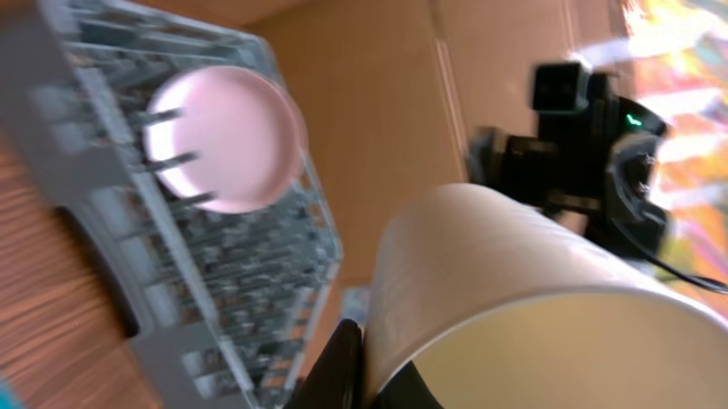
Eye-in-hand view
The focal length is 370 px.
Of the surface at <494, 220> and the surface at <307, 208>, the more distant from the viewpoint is the surface at <307, 208>.
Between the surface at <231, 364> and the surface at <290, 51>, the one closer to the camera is the surface at <231, 364>.
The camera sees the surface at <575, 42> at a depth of 0.84 metres.
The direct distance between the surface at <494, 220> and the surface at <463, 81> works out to 0.89 metres.
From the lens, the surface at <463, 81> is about 0.89 metres away.
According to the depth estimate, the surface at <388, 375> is 0.06 metres from the camera.
